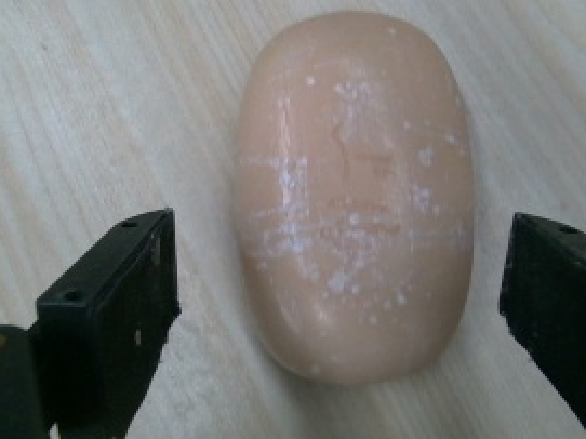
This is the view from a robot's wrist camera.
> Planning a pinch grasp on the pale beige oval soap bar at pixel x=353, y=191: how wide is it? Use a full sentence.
The physical width of the pale beige oval soap bar at pixel x=353, y=191 comes out to 5.6 cm.
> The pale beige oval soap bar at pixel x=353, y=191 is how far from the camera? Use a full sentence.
The distance from the camera to the pale beige oval soap bar at pixel x=353, y=191 is 10.6 cm.
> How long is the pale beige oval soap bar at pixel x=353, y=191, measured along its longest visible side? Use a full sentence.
The overall length of the pale beige oval soap bar at pixel x=353, y=191 works out to 8.9 cm.
